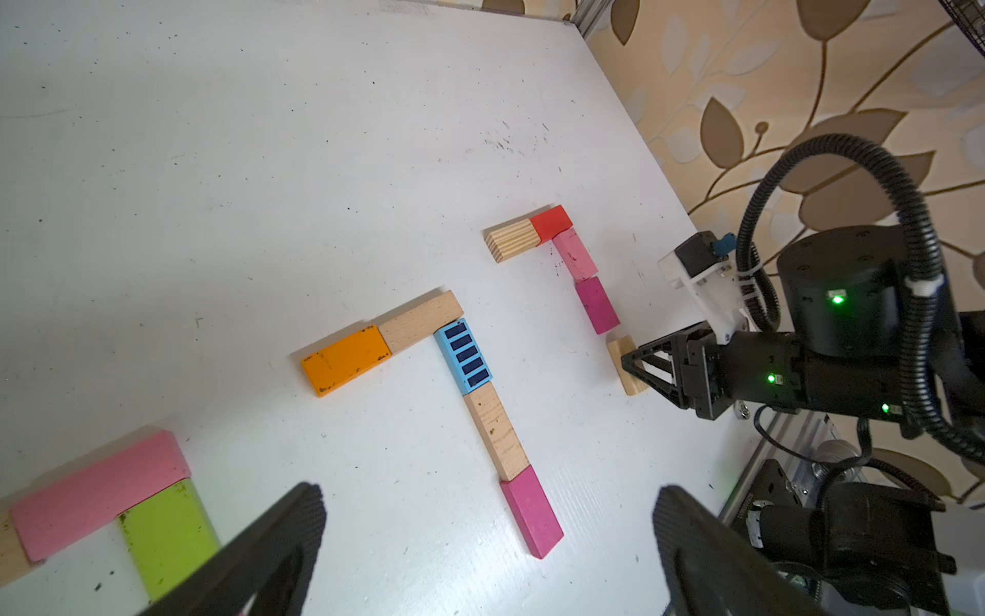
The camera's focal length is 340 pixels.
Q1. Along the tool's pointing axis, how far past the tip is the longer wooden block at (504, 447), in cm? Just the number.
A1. 14.4

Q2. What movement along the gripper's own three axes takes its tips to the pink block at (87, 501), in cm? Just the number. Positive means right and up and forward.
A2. (-20.8, -7.5, 5.3)

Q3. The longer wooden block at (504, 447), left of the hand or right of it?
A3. right

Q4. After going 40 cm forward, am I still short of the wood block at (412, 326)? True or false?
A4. False.

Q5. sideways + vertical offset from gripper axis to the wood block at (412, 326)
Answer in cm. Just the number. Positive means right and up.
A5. (-6.6, -5.5)

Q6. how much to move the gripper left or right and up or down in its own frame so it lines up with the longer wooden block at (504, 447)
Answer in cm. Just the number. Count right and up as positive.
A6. (1.1, -14.0)

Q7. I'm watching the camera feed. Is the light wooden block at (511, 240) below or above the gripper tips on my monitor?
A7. Above.

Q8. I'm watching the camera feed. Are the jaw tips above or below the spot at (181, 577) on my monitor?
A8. Above.

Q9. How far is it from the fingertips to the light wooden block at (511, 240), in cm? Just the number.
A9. 29.8

